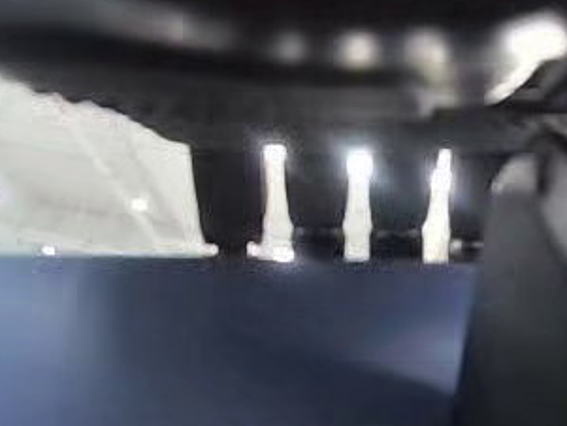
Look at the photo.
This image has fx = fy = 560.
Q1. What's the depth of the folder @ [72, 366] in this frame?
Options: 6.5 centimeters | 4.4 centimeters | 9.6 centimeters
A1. 6.5 centimeters

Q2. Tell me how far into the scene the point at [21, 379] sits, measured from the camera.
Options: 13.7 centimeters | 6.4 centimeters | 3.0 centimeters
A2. 6.4 centimeters

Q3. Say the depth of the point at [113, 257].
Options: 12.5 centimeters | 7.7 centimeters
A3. 7.7 centimeters

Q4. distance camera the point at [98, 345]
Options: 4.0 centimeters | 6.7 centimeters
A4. 6.7 centimeters

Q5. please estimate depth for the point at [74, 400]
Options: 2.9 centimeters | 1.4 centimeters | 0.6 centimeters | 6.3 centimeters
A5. 6.3 centimeters

